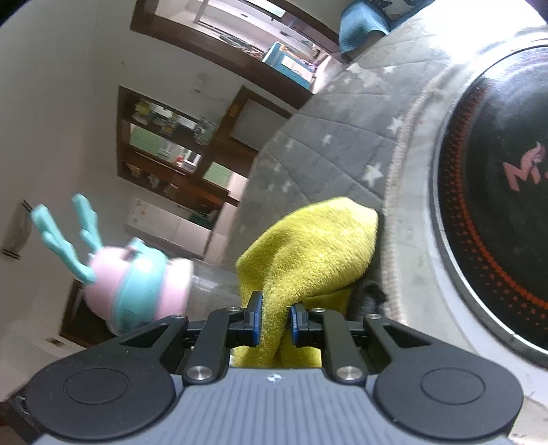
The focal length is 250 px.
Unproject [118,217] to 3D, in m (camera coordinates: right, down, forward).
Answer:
(-2.595, -0.386, 3.724)

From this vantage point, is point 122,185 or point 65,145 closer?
point 65,145

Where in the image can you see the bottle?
[137, 284]

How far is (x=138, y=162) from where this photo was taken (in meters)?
3.66

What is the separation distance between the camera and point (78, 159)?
2.83 meters

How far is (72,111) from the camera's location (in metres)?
2.05

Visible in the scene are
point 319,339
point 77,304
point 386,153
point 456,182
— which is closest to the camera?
point 319,339

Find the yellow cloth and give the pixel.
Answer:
(308, 246)

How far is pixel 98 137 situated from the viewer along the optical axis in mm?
2915

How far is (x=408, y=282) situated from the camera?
0.517 feet

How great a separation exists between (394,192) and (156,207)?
4063mm

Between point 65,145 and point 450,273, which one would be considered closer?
point 450,273

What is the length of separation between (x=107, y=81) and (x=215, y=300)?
10.444ft

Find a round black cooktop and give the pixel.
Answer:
(497, 205)

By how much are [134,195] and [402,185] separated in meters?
4.59

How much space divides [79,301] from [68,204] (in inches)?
64.51

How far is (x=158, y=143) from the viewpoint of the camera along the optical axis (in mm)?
3622

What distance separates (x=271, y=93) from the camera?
6.747 feet

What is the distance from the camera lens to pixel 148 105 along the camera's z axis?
7.949 feet

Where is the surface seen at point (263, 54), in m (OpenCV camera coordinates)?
(-0.156, -2.597, 2.915)
